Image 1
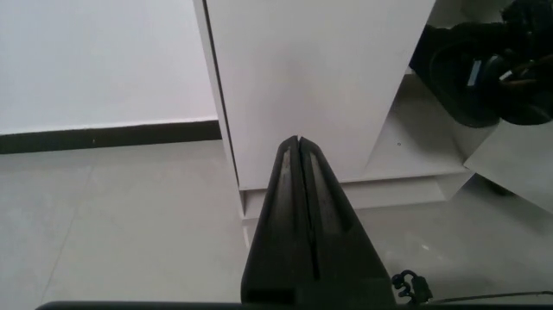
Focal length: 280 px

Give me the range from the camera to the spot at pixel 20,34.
Close to 455 mm.
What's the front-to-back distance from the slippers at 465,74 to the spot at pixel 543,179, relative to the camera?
Roughly 79 mm farther from the camera.
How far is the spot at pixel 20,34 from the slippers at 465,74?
~650 mm
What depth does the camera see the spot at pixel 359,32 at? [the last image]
It's 264 mm away.
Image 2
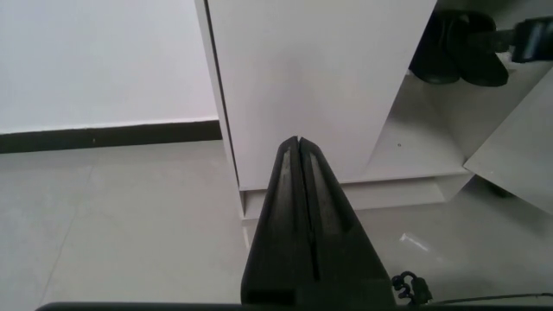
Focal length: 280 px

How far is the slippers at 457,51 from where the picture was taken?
Close to 353 mm.
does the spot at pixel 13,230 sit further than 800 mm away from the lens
no
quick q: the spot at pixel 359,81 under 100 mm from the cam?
no
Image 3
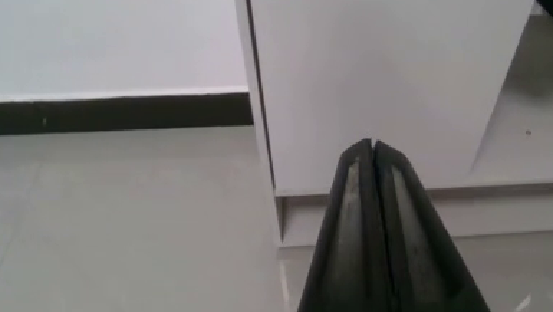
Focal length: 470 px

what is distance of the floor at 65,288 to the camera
574 mm from the camera.
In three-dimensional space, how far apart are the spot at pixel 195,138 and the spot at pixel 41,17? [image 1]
Around 325 mm.
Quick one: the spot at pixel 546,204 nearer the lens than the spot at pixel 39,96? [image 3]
yes
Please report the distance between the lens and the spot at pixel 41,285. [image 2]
482 mm or so.
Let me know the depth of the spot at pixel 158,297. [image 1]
About 471 mm from the camera.
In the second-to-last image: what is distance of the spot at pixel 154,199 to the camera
574 mm from the camera.
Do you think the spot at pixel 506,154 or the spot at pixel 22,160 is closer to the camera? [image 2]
Looks like the spot at pixel 506,154.
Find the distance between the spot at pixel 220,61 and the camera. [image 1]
I'd estimate 272 mm.
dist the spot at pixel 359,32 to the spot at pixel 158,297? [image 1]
Roughly 493 mm.
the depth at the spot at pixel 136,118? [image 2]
Its depth is about 598 mm.
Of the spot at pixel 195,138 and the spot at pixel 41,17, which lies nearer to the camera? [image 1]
Looks like the spot at pixel 41,17.
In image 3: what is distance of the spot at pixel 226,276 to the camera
565 mm from the camera.
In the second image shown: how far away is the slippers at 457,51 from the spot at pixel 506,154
I get 178 mm.
